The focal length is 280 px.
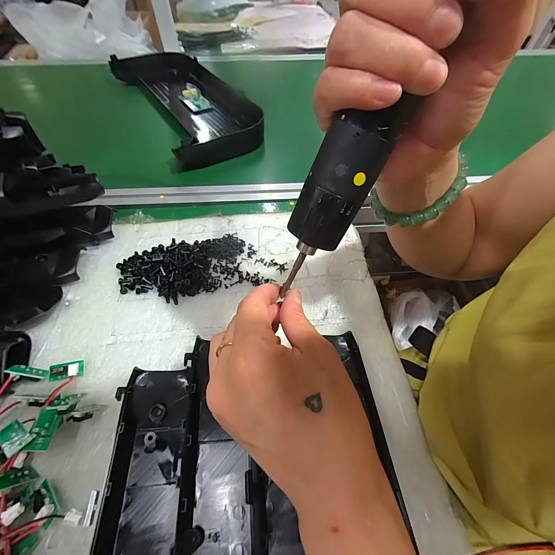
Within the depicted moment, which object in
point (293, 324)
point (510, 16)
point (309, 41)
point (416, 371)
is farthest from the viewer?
point (309, 41)

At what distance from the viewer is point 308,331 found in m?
0.166

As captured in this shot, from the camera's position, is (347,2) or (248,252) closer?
(347,2)

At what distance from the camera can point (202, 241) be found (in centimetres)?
34.9

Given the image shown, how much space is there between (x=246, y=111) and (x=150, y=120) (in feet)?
0.877

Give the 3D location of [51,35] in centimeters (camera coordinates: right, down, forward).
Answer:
(-121.0, -129.5, 148.6)

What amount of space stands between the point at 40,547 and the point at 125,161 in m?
0.725

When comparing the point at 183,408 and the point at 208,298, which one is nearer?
the point at 183,408

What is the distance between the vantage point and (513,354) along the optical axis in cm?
15.0

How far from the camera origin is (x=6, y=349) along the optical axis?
9.66 inches

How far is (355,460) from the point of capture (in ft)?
0.396

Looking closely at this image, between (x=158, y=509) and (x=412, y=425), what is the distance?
0.669 feet

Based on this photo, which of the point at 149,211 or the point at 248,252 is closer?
the point at 248,252

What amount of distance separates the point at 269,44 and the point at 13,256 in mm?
920

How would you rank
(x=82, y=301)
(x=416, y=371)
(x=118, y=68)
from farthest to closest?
(x=118, y=68) → (x=416, y=371) → (x=82, y=301)

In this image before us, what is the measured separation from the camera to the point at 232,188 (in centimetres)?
43.9

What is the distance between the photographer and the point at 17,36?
1.608 m

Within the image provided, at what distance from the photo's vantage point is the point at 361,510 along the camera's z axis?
0.114m

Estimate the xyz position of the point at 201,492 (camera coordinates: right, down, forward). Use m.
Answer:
(-0.055, 0.157, 0.203)

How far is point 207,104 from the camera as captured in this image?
2.026 feet

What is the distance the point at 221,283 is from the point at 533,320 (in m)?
0.265

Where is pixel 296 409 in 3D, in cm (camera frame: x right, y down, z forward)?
(0.9, 5.8, 12.3)

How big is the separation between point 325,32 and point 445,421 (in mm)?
1109
